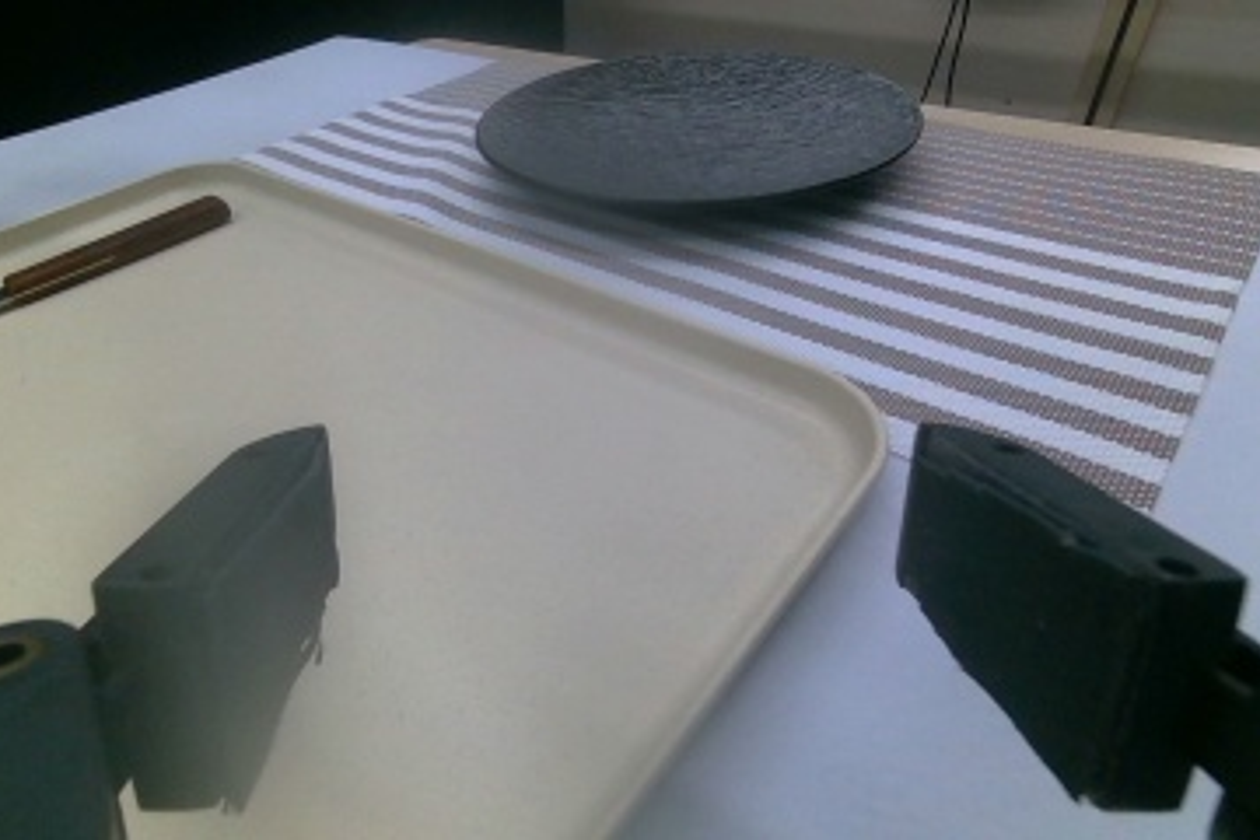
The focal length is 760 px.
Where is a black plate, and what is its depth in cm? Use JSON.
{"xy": [722, 127], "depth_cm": 38.7}
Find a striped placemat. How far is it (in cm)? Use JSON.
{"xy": [1009, 278], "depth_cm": 27.0}
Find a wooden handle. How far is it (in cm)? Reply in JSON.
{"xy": [197, 218], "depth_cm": 34.9}
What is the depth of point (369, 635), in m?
0.17
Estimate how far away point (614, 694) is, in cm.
15.3
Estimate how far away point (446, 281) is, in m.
0.29
